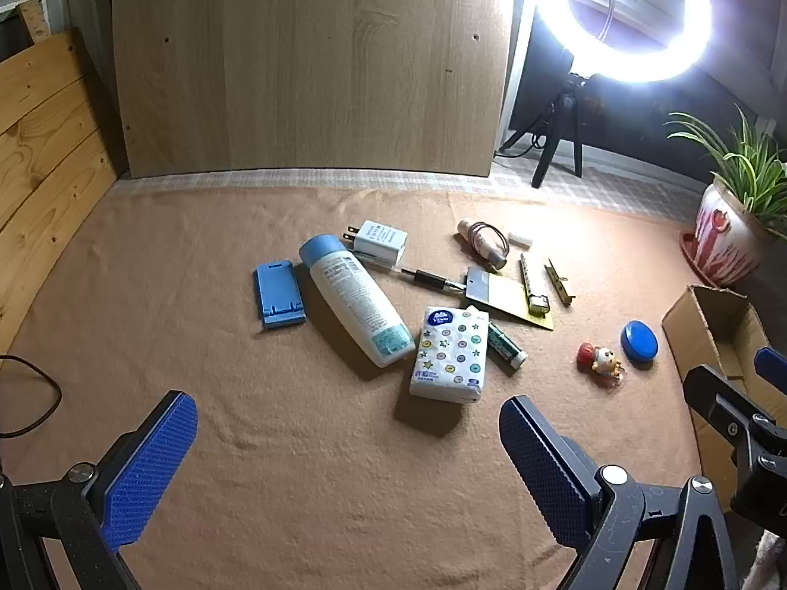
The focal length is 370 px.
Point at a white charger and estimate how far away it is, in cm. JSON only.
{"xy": [378, 240], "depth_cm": 37.6}
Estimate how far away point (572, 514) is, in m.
0.056
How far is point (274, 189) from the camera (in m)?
0.479
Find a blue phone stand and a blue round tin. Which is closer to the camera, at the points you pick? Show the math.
Blue phone stand: pixel (279, 293), depth ≈ 35.3 cm
Blue round tin: pixel (639, 341), depth ≈ 30.4 cm
Depths: 30.4 < 35.3
Answer: blue round tin
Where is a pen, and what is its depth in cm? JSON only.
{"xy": [425, 277], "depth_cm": 36.8}
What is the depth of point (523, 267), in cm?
38.7
